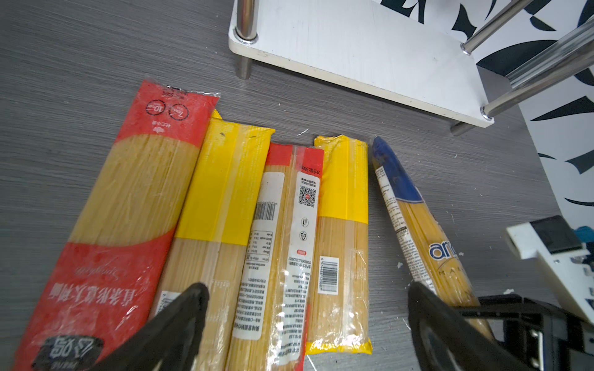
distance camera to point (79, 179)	219 millimetres
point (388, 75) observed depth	344 millimetres
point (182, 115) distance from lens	245 millimetres
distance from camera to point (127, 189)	206 millimetres
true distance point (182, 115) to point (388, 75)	313 millimetres
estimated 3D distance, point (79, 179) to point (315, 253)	268 millimetres
